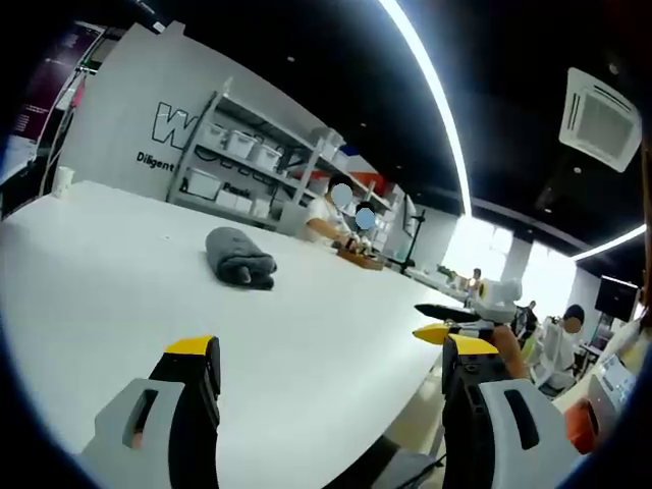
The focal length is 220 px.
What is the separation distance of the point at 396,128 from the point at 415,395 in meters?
3.72

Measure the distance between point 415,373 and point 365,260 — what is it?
3.712 feet

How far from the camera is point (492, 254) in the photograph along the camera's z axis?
473.8 centimetres

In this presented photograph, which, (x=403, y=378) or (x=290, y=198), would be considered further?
(x=290, y=198)

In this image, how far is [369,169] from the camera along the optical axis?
486.1 cm

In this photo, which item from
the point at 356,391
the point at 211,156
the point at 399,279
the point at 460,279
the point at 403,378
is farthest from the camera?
the point at 460,279

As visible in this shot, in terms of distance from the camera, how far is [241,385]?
17.4 cm

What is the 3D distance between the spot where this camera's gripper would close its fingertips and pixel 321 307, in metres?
0.37

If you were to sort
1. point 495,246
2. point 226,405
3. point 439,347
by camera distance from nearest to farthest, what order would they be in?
1. point 226,405
2. point 439,347
3. point 495,246

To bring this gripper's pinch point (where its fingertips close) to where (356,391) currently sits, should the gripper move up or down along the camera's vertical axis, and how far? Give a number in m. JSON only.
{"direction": "down", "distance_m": 0.138}

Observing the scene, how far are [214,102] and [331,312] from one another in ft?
7.28

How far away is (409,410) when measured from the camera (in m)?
0.21

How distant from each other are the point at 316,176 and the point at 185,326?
12.130ft

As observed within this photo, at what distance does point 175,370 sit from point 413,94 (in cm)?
313.8

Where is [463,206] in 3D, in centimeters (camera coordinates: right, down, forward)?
(376.2, -108.5, 523.9)

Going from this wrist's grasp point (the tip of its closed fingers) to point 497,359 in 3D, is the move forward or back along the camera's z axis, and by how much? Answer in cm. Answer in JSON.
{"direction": "back", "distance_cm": 5.3}

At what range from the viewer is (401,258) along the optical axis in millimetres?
2281

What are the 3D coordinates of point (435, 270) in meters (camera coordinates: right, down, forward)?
(2.013, 0.496, 3.777)

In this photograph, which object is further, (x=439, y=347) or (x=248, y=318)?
(x=439, y=347)

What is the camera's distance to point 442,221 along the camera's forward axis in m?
5.76

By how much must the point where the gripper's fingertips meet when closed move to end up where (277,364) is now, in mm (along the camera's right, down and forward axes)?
(-63, 99, 110)

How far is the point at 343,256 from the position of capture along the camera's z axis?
5.008 ft

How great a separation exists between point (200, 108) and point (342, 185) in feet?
6.84

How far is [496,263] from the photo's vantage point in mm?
4628

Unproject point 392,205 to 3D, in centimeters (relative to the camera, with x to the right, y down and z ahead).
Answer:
(156.8, -98.8, 522.6)

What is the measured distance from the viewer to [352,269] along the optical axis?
1.18 metres

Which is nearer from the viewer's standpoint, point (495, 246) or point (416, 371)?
point (416, 371)
